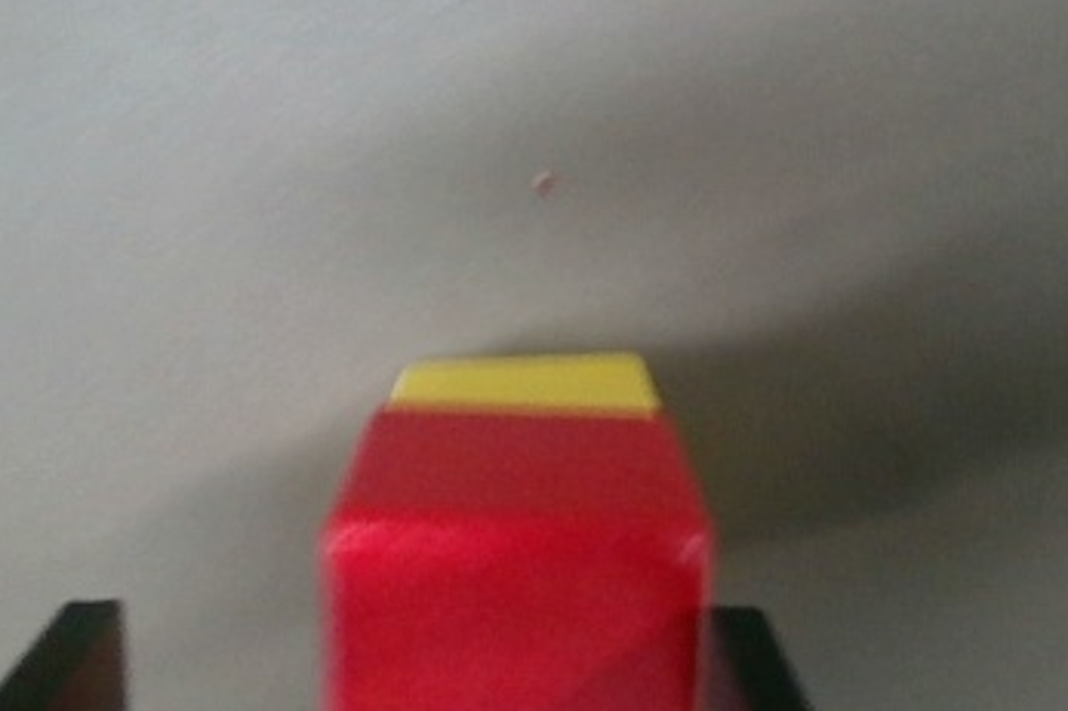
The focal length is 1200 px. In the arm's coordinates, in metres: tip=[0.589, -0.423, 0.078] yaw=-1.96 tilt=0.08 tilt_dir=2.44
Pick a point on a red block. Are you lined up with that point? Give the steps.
Red block: pixel (518, 561)
Going straight down, the gripper lands at: (414, 649)
Error right in the image ≈ 0.015 m
Error up in the image ≈ 0.016 m
Image right, in the arm's axes = (cos(yaw), sin(yaw)) = (cos(-1.96), sin(-1.96)) = (-0.379, -0.925)
Image up, in the arm's axes = (-sin(yaw), cos(yaw)) = (0.925, -0.379)
Move = error right * image right + error up * image up = 0.015 * (-0.379, -0.925) + 0.016 * (0.925, -0.379) = (0.009, -0.020) m
Goal = tip + move = (0.589, -0.423) + (0.009, -0.020) = (0.598, -0.443) m
Distance to move = sqrt(0.009^2 + (-0.020)^2) = 0.022 m
Lined up (within 0.02 m)? 0.022 >= 0.02, so no
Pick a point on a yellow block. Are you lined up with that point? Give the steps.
Yellow block: pixel (552, 383)
Going straight down, the gripper lands at: (414, 649)
Error right in the image ≈ 0.021 m
Error up in the image ≈ 0.015 m
Image right, in the arm's axes = (cos(yaw), sin(yaw)) = (cos(-1.96), sin(-1.96)) = (-0.379, -0.925)
Image up, in the arm's axes = (-sin(yaw), cos(yaw)) = (0.925, -0.379)
Move = error right * image right + error up * image up = 0.021 * (-0.379, -0.925) + 0.015 * (0.925, -0.379) = (0.006, -0.025) m
Goal = tip + move = (0.589, -0.423) + (0.006, -0.025) = (0.595, -0.448) m
Distance to move = sqrt(0.006^2 + (-0.025)^2) = 0.026 m
Lined up (within 0.02 m)? 0.026 >= 0.02, so no
